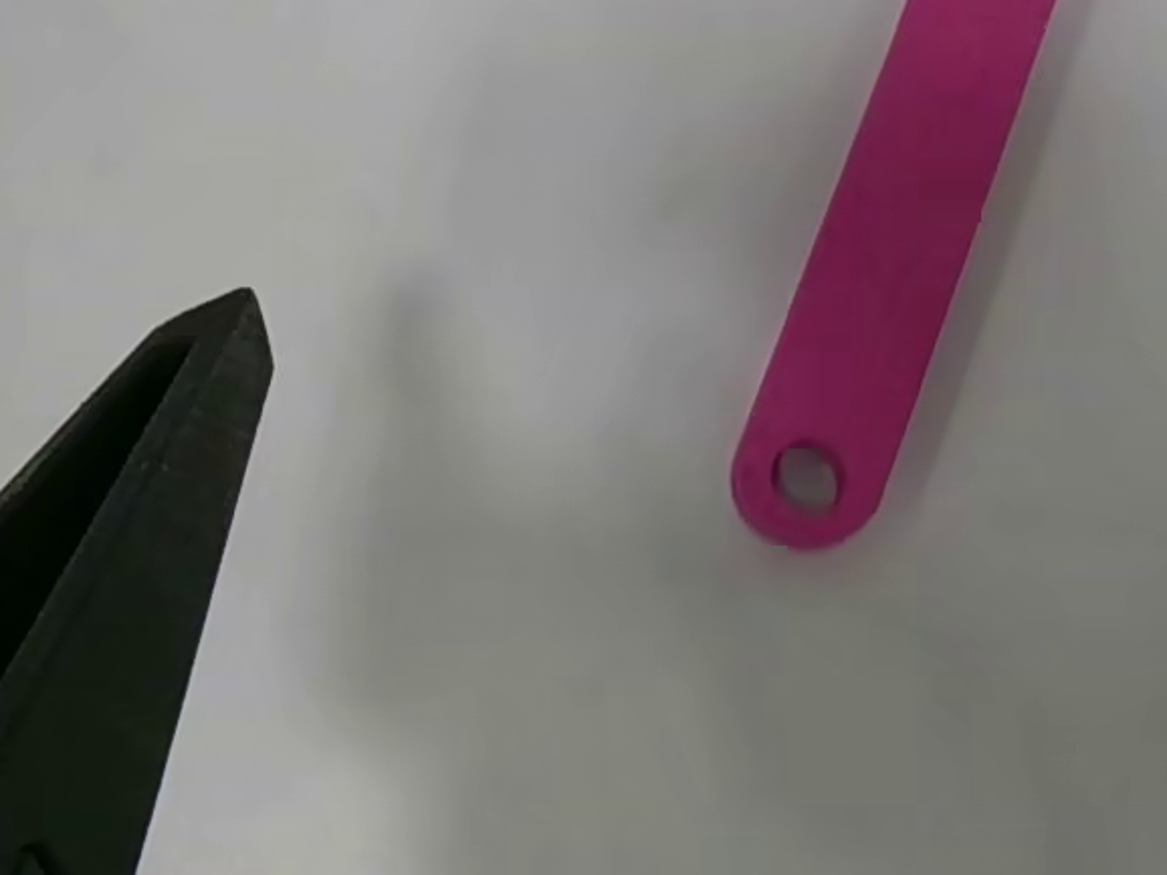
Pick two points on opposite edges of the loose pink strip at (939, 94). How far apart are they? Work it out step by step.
Actual size ≈ 1.8 cm
Opposite edges: (879, 72), (1015, 124)
Size in the image = √((1015 − 879)² + (124 − 72)²) = 146 px
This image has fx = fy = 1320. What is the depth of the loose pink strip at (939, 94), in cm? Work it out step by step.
Distance = focal length × actual size ÷ size in the image = 1320 × 1.8 ÷ 146 = 16.3 cm
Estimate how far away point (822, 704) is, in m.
0.159
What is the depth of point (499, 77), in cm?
17.7
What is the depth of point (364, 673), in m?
0.161
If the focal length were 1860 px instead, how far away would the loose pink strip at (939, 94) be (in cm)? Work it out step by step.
Distance = focal length × actual size ÷ size in the image = 1860 × 1.8 ÷ 146 = 22.9 cm
